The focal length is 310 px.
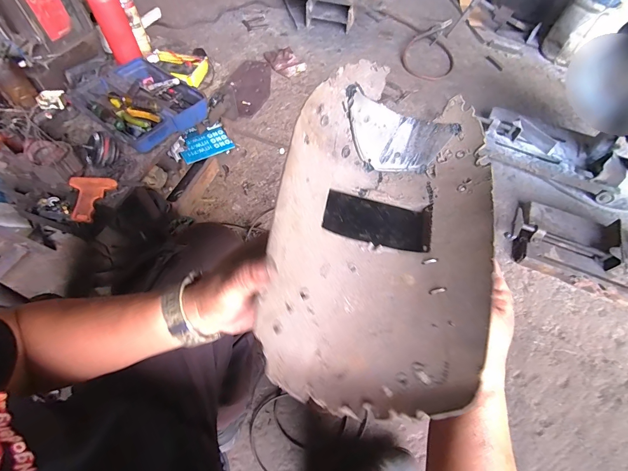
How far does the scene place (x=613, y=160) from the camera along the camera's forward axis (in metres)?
1.102

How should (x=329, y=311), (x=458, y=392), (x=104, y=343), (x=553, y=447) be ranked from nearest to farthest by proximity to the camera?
1. (x=458, y=392)
2. (x=329, y=311)
3. (x=104, y=343)
4. (x=553, y=447)

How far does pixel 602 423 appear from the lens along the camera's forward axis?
0.784 meters

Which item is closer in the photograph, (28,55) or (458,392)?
(458,392)

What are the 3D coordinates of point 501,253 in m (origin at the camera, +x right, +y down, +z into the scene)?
(0.629, 0.060, 1.043)

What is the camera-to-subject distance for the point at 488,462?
24.1 cm

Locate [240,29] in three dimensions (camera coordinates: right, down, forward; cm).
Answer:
(-40.9, -114.0, 171.8)

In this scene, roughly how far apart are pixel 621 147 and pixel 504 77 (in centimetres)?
64.8

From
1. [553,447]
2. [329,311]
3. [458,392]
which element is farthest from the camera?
[553,447]

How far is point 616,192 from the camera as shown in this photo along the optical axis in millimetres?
1117

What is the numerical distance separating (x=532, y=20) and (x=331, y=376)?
254.3 cm

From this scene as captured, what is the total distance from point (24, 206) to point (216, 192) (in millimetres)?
509

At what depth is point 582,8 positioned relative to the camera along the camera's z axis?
154.1 cm

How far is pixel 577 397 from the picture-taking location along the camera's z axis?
0.811 m

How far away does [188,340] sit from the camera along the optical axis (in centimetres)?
30.3

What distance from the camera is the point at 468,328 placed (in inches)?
10.33

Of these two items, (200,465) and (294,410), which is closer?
(200,465)

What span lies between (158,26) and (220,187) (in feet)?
3.680

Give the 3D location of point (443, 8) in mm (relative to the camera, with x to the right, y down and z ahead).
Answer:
(845, -1479, 2025)

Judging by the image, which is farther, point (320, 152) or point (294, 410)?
point (294, 410)

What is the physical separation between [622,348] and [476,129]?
3.296 feet

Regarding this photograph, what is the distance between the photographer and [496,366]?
269 millimetres

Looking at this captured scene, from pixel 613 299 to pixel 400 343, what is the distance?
1.082 m
